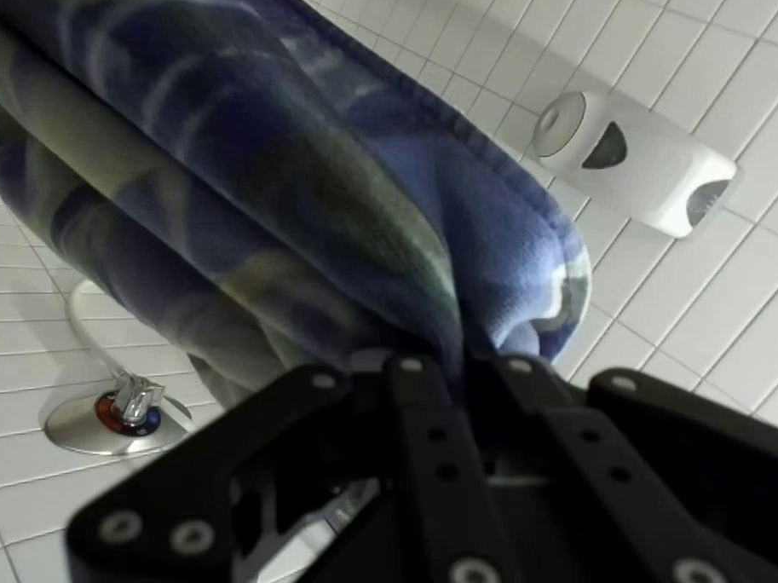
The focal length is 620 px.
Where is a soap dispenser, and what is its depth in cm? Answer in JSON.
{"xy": [637, 164], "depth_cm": 90.8}
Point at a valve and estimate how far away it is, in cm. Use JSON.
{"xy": [129, 413], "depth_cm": 83.7}
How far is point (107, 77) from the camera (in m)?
0.153
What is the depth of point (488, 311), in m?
0.147
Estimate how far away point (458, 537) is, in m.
0.074
